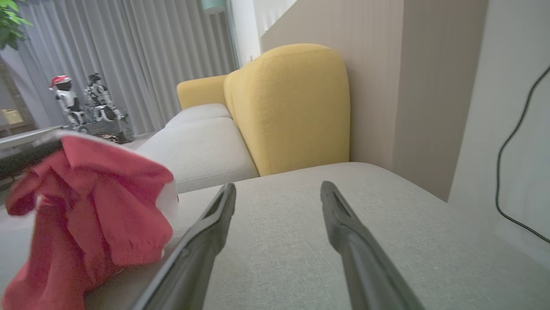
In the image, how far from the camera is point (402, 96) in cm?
50.9

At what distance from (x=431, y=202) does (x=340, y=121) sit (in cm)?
37.8

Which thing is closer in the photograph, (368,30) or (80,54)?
(368,30)

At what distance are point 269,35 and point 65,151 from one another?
1.586 m

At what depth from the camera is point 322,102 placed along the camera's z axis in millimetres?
624

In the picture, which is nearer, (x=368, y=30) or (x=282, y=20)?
(x=368, y=30)

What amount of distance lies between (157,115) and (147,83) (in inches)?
20.12

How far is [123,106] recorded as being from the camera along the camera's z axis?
3350 millimetres

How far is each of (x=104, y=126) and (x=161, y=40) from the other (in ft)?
5.078

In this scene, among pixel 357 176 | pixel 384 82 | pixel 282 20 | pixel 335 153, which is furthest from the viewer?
pixel 282 20

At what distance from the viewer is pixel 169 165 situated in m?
0.744

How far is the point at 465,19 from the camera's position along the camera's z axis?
46.2 centimetres

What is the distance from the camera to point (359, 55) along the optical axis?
610mm

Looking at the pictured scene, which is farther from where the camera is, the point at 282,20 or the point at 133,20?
the point at 133,20

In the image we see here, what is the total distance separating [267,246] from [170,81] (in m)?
3.869

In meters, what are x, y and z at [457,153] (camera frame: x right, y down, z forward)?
(0.540, -0.054, 0.613)

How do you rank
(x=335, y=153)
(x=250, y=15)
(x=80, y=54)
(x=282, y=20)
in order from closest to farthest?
(x=335, y=153) → (x=282, y=20) → (x=250, y=15) → (x=80, y=54)

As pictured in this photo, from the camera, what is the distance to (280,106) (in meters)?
0.606

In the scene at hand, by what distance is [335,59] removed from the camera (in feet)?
1.995

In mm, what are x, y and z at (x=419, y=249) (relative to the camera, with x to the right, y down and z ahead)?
(190, 102, 274)

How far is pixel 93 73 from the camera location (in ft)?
9.424

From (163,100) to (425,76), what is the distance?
383.5cm

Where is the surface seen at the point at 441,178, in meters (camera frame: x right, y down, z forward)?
(0.507, 0.020, 0.636)
